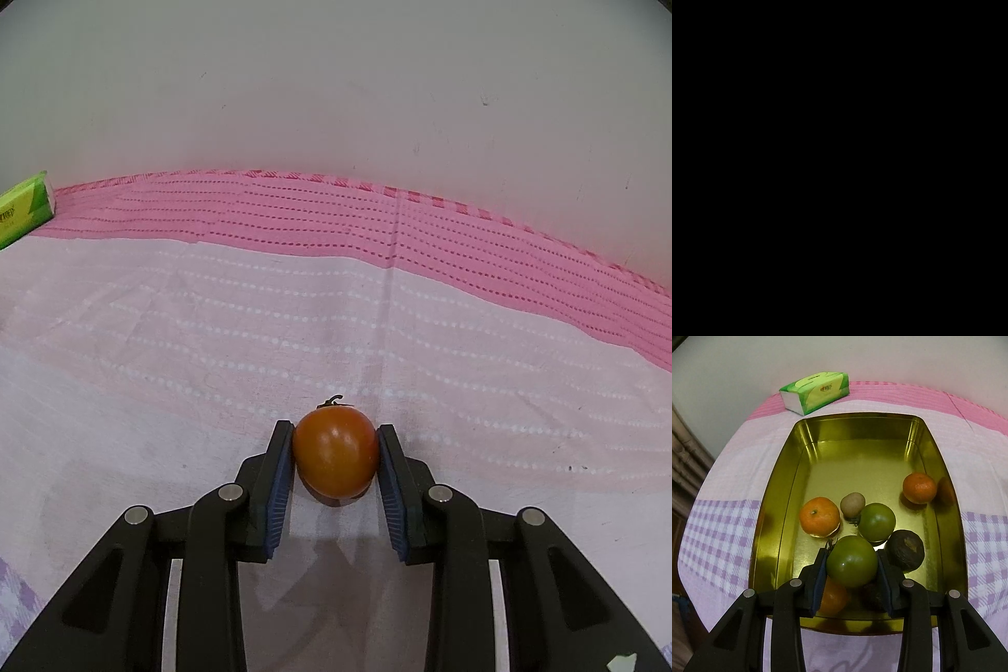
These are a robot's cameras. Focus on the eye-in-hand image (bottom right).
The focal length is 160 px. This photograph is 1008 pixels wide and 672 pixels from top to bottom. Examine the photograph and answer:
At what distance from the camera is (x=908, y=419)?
176mm

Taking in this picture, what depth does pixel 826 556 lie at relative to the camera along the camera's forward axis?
10.7cm

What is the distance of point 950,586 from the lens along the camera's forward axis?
0.101 metres

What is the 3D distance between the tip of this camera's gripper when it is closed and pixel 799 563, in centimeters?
5.9

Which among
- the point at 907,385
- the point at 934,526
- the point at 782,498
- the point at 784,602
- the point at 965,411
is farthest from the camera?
the point at 907,385

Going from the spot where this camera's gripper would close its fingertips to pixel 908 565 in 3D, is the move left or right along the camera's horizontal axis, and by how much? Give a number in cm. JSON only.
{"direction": "right", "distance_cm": 4.6}

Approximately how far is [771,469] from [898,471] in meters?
0.181

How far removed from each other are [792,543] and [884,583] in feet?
0.373

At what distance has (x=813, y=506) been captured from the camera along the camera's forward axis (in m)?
0.145

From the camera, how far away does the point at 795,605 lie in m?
0.063

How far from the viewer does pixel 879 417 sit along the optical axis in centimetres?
18.4

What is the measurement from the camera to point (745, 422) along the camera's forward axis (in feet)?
1.115

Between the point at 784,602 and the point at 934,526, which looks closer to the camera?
the point at 784,602

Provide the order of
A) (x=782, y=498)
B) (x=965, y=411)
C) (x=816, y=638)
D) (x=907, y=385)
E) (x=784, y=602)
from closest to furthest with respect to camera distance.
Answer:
1. (x=784, y=602)
2. (x=816, y=638)
3. (x=782, y=498)
4. (x=965, y=411)
5. (x=907, y=385)

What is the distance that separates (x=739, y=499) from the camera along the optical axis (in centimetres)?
20.7

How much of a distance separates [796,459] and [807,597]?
174 millimetres

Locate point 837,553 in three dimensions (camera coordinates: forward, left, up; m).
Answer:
(0.098, 0.002, -0.031)

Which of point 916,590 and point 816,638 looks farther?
point 816,638

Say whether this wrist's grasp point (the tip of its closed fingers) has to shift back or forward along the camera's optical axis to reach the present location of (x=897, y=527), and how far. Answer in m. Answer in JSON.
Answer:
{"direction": "forward", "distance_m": 0.026}

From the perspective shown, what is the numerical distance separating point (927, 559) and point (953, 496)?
67 mm

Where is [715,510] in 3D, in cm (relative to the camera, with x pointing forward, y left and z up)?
(20.8, 21.2, -0.8)

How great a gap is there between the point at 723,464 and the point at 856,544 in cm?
32.5

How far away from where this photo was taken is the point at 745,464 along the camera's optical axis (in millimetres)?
243

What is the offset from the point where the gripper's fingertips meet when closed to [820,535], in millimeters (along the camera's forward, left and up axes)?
(17, 27, 11)

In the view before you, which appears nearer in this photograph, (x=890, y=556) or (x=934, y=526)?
(x=890, y=556)

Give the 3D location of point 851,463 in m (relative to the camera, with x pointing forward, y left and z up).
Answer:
(0.201, -0.014, 0.052)

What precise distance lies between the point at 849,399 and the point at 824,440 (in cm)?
16.0
